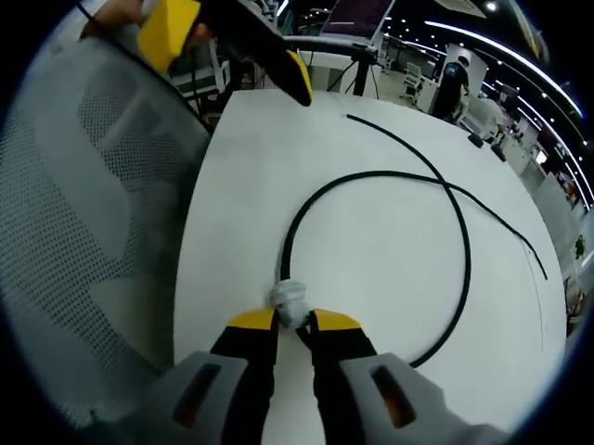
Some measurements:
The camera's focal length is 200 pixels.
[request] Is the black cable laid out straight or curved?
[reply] It is curved into a loop and crosses over itself.
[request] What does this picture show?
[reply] It shows a wide-angle view of a gripper holding a small pale fitting on a black cable over a white table, with a busy room behind.
[request] Between the point at (143, 297) and the point at (294, 158), what's closest to the camera?
[reply] The point at (143, 297)
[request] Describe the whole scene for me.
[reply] A gripper with yellow-tipped fingers holds a small pale grey piece on a black cable that loops across a white table. Another black and yellow gripper reaches in from the upper left, beside a grey mesh surface. Behind the table is a large room with bright strip lights, chairs and a person in dark clothing.
[request] How far into the scene is the point at (313, 244), counting from the camera? Answer in centimeters.
[reply] About 16.4 centimetres
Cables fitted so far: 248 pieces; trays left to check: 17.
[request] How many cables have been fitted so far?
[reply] 248 pieces have been fitted so far.
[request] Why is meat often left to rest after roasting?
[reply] Resting lets the juices settle back through the meat, so less runs out when it is cut.
[request] delta depth the point at (451, 263) vs the gland at (289, 298)? Answer in centimeters.
[reply] About 4.5 centimetres
[request] Which is farther out, the point at (251, 95) or the point at (158, 230)?
[reply] The point at (251, 95)
